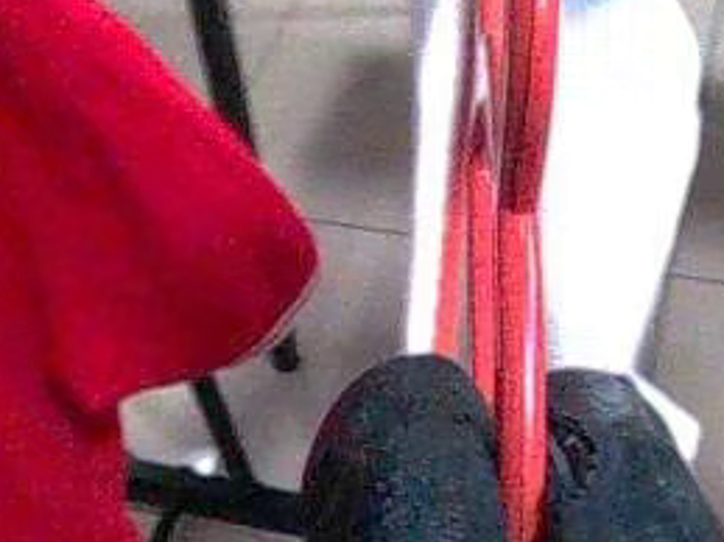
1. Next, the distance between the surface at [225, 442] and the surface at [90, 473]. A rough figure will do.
approx. 48cm
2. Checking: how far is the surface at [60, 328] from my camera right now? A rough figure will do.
approx. 44cm
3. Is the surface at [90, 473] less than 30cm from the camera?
no
